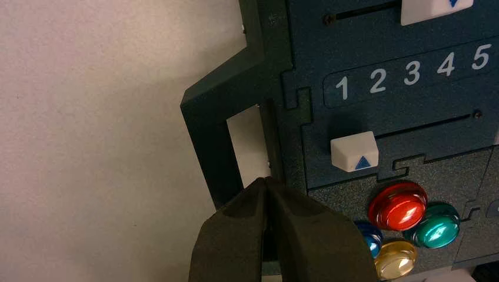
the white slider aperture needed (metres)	0.020
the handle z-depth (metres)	0.106
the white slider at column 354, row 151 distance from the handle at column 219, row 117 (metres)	0.058
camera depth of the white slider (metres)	0.106
